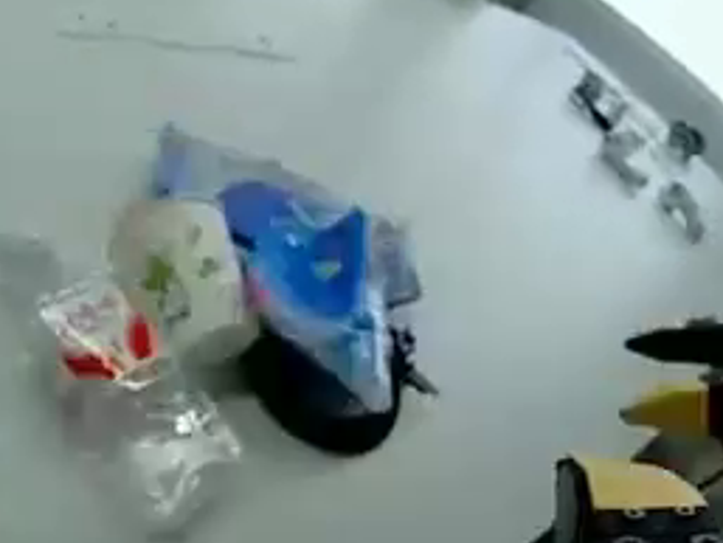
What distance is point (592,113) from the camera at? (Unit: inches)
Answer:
Approx. 49.3 inches.
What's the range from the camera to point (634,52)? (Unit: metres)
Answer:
Approx. 2.337 metres.
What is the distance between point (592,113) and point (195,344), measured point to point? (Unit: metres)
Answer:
Approx. 1.195 metres.
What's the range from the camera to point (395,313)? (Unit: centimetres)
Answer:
Approx. 45.9 centimetres.
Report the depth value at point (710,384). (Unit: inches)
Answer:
Approx. 11.0 inches.
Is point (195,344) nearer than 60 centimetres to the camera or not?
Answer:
Yes.
